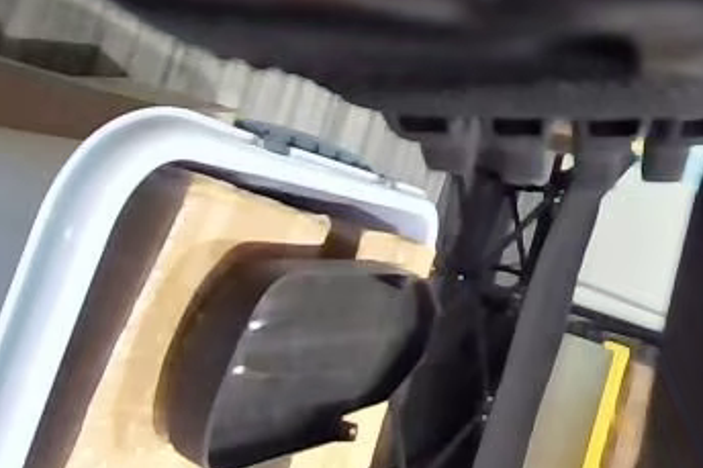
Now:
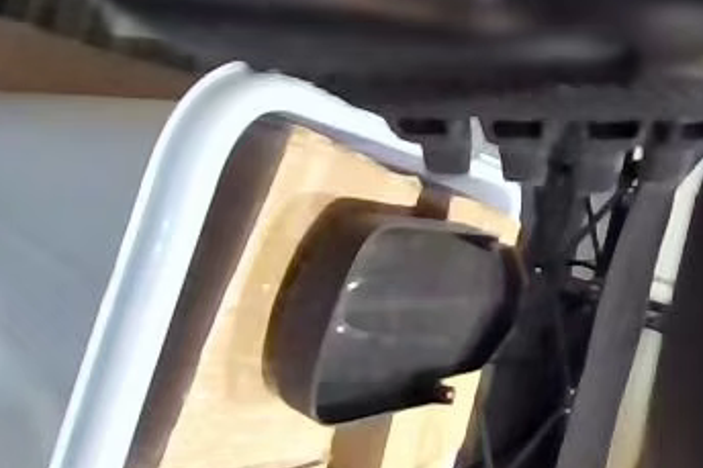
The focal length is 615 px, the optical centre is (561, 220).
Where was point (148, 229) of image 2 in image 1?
[32, 286]
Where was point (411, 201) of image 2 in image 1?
[319, 239]
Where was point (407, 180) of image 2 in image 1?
[316, 220]
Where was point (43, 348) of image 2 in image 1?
out of view
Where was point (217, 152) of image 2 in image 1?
[110, 207]
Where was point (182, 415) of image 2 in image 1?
out of view
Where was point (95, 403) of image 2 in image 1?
out of view
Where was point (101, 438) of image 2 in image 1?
out of view
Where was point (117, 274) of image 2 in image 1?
out of view
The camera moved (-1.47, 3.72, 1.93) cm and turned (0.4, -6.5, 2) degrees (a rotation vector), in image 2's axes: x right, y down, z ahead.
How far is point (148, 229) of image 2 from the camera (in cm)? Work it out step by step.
Match in image 1: (32, 286)
Lens distortion: small
Corrected for the turn = (32, 286) rotated by (-0.4, 6.5, -2) degrees = (145, 300)
Shift in y = 300 − 229 = 71 px
Pixels from centre = 300 − 220 = 80 px
Depth = (focal length × move down − pixels from centre × move ahead) ÷ shift = (615 × 3.72 − 80 × 1.93) ÷ 71 = (2287.8 − 154.4) ÷ 71 = 2133.4 ÷ 71 = 30.0 cm
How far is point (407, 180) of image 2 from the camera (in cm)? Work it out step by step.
Match in image 1: (316, 220)
Lens distortion: small
Corrected for the turn = (316, 220) rotated by (-0.4, 6.5, -2) degrees = (394, 231)
Shift in y = 231 − 180 = 51 px
Pixels from centre = 231 − 220 = 11 px
Depth = (focal length × move down − pixels from centre × move ahead) ÷ shift = (615 × 3.72 − 11 × 1.93) ÷ 51 = (2287.8 − 21.23) ÷ 51 = 2266.57 ÷ 51 = 44.4 cm
